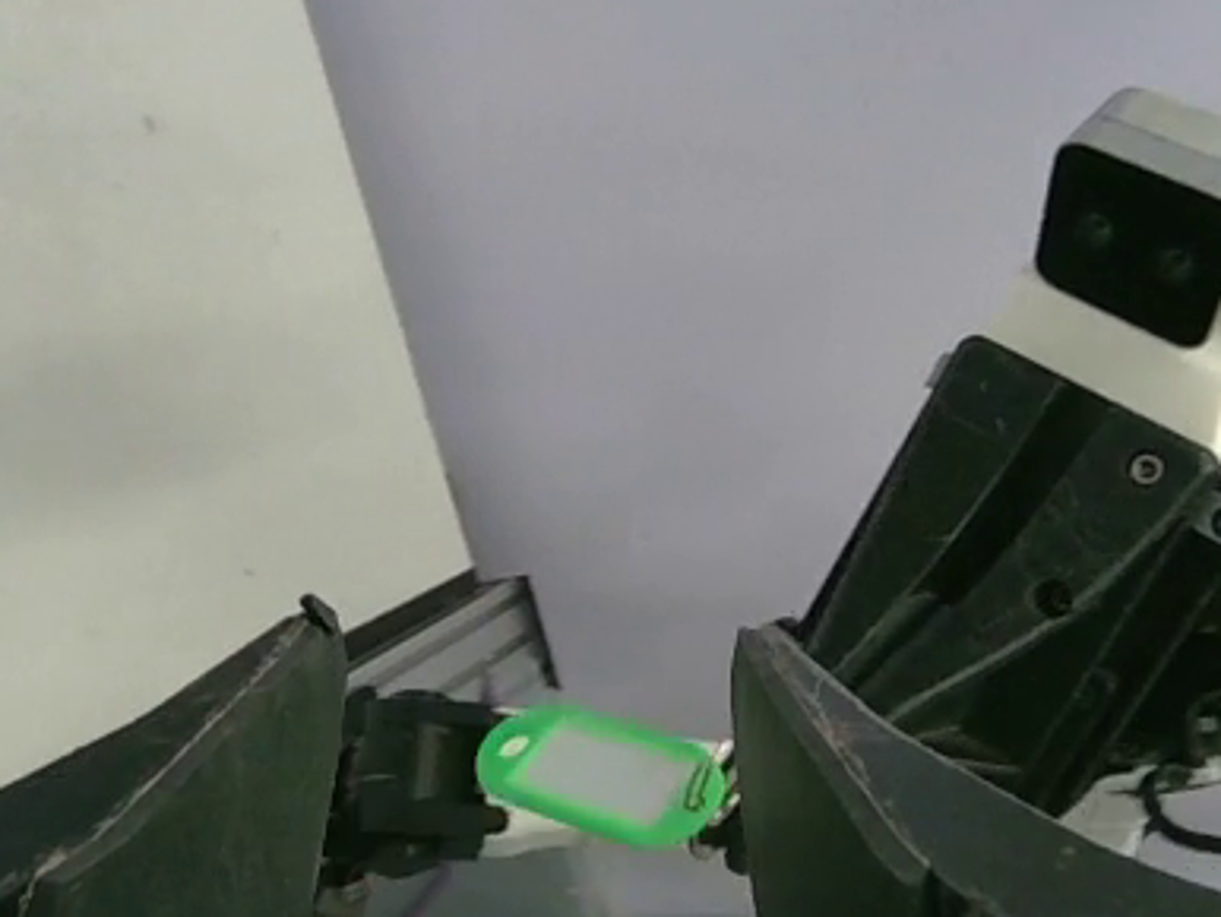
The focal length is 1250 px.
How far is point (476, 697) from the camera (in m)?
0.869
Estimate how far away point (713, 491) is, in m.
0.861
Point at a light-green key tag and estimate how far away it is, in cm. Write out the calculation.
Location: (612, 776)
Edge pixels: (485, 742), (719, 808)
Size in pixels = √((719 − 485)² + (808 − 742)²) = 243 px
Physical size ≈ 4.2 cm
Depth = focal length × physical size / size in pixels = 1250 × 4.2 / 243 = 21.6 cm
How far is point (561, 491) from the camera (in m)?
0.913
